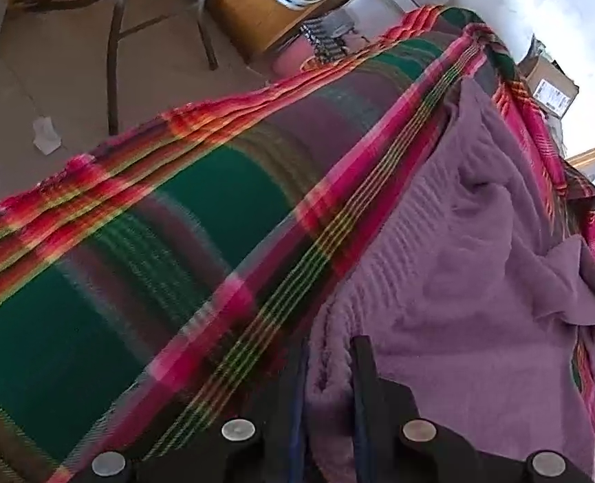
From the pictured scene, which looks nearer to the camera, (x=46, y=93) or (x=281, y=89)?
(x=281, y=89)

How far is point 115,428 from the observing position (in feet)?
0.299

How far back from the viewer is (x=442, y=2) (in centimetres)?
118.9

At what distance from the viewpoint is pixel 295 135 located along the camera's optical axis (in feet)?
0.555

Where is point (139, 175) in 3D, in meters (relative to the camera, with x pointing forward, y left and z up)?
(0.129, 0.051, 0.021)

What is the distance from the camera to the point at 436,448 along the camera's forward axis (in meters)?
0.073

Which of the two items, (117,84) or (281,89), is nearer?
(281,89)

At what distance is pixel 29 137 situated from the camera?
2.301 feet

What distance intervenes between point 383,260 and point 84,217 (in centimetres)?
10.7

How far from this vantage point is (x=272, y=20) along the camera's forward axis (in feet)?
3.505

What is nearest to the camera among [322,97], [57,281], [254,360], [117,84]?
[57,281]

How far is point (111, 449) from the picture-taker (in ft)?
0.290

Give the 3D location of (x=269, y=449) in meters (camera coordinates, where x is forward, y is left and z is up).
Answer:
(0.078, 0.006, -0.042)

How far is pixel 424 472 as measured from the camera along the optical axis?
0.071 metres

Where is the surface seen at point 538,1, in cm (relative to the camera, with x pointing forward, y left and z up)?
(113.0, -83.4, 85.2)

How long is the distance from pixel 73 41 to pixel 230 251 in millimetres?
960

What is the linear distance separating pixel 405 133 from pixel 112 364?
20.1 centimetres

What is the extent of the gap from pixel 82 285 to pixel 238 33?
3.991 ft

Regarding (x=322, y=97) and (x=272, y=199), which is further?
(x=322, y=97)

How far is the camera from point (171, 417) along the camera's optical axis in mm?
102

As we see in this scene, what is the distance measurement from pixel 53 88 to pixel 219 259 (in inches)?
34.21

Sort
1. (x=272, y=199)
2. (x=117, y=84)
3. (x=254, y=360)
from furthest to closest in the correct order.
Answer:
(x=117, y=84) > (x=272, y=199) > (x=254, y=360)

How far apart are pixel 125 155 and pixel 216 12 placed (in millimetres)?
1162
